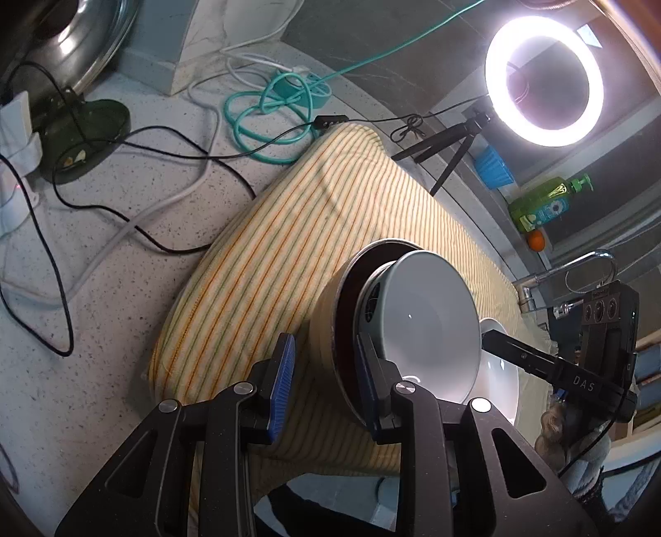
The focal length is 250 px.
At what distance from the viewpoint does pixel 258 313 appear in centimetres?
18.6

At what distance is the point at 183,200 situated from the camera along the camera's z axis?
0.690 feet

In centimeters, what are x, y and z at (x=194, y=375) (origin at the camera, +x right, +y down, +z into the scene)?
(-8.8, 6.7, 14.5)

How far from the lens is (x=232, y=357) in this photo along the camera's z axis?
165 mm

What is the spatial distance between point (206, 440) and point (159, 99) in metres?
0.384

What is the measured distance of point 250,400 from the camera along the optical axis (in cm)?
7.5

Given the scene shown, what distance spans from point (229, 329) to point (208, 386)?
0.044 m

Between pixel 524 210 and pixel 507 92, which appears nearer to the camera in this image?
pixel 507 92

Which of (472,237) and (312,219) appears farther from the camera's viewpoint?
(472,237)

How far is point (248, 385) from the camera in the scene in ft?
0.262

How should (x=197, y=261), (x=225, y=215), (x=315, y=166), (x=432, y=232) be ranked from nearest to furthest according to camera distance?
(x=197, y=261), (x=225, y=215), (x=315, y=166), (x=432, y=232)

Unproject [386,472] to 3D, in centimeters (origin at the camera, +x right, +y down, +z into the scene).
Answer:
(6.1, 19.9, 19.4)

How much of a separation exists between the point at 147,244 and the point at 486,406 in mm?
247

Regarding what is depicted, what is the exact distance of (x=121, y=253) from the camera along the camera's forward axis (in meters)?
0.164

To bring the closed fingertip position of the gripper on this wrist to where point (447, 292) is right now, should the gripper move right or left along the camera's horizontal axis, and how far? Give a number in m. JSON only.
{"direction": "right", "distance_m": 0.084}

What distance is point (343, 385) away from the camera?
4.89 inches

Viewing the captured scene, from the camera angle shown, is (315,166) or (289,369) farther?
(315,166)

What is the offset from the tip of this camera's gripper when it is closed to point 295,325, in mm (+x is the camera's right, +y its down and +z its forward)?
(-24, 5, 68)

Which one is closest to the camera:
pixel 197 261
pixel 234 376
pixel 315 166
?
pixel 234 376

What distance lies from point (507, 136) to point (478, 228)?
0.910 ft

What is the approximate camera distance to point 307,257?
8.92 inches

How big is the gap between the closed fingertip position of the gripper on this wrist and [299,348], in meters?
0.069

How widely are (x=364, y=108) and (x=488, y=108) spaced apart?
0.257 metres

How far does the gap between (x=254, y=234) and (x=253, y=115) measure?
0.219m

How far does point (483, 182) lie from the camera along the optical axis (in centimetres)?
50.3

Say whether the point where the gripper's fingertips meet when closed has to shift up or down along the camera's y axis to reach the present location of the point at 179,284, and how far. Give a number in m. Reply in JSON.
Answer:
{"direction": "up", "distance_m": 0.027}

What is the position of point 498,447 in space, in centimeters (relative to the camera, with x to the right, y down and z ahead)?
(5.1, 5.1, 4.9)
